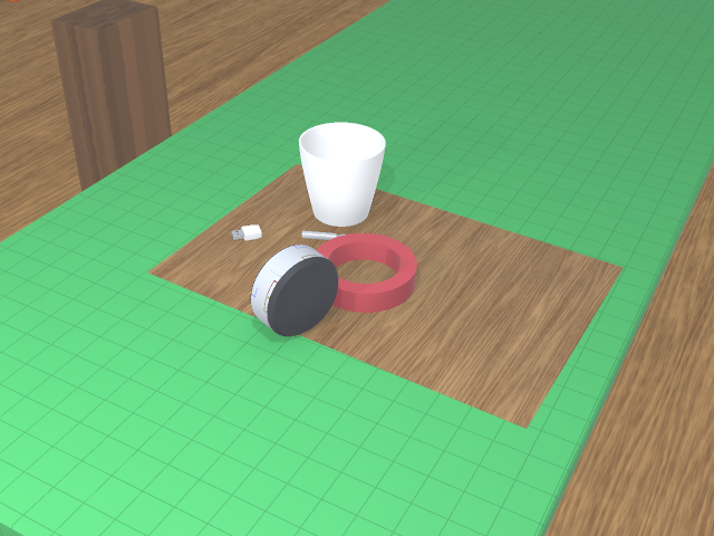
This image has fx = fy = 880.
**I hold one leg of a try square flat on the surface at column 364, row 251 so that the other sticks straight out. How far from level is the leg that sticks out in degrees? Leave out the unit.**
0

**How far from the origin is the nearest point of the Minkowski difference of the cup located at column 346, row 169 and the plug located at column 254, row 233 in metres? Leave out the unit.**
0.068

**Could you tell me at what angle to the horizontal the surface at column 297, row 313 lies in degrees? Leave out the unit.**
90

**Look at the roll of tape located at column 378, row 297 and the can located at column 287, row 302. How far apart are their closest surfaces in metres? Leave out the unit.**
0.008

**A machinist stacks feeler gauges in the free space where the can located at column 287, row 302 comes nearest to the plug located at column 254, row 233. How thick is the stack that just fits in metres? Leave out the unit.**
0.133

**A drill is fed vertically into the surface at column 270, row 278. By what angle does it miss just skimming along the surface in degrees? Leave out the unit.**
45

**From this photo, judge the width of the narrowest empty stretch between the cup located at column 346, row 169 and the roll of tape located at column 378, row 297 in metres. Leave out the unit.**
0.046

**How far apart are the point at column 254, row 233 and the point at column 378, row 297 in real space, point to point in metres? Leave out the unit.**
0.184

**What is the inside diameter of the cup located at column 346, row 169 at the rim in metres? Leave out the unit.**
0.092

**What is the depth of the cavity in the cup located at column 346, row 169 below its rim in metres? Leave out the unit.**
0.088

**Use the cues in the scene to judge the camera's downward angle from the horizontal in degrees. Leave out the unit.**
35

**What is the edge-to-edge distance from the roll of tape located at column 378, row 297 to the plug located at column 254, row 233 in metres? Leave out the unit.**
0.083

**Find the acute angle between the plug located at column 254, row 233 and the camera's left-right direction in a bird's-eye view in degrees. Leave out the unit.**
19

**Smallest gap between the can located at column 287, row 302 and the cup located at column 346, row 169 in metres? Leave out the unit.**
0.132

